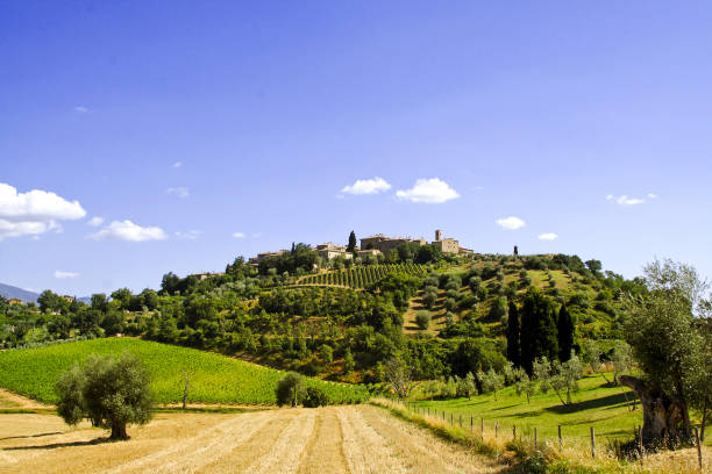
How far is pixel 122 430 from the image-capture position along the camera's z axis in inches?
1364

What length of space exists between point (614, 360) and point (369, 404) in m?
28.9

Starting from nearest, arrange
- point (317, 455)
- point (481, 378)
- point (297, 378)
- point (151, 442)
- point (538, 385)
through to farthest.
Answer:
1. point (317, 455)
2. point (151, 442)
3. point (538, 385)
4. point (481, 378)
5. point (297, 378)

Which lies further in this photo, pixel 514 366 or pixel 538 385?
pixel 514 366

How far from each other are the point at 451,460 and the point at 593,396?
21700mm

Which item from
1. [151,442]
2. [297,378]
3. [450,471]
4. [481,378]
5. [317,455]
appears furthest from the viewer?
[297,378]

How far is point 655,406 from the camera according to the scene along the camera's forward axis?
714 inches

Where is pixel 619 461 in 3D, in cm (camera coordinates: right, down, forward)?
(842, 719, 1450)

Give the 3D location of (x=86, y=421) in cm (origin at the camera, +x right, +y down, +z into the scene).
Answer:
(-3032, 2076, 5109)

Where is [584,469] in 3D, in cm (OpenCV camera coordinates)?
(688, 702, 1366)

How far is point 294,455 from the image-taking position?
75.0 feet

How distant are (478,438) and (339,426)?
51.6 feet

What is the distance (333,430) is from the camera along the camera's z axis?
1260 inches

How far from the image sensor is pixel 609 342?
70188 millimetres

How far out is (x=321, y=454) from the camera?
74.5ft

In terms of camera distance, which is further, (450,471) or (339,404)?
(339,404)

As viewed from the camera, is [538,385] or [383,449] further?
[538,385]

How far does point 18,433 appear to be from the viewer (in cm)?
4022

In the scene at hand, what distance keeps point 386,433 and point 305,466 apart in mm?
9074

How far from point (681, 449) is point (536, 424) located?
11.9 metres

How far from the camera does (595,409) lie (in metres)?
29.9

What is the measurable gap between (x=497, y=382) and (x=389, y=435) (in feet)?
95.3

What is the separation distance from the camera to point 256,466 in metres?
20.9
